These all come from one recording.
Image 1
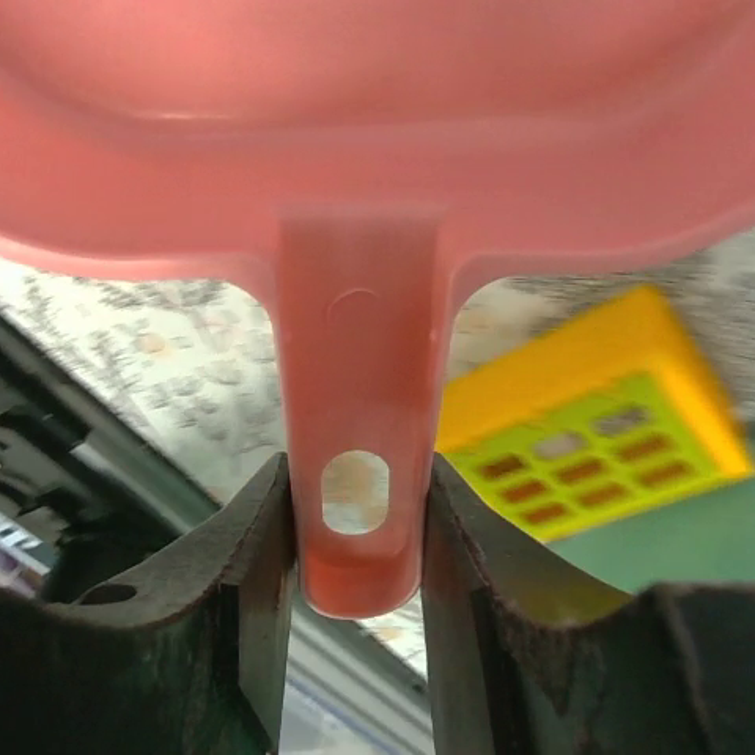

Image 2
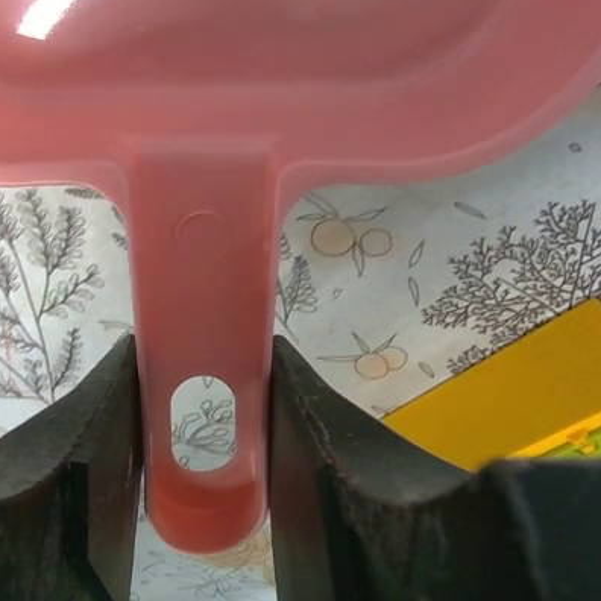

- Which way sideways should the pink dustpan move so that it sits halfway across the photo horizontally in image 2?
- Right.
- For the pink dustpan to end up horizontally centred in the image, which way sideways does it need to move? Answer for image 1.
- Right.
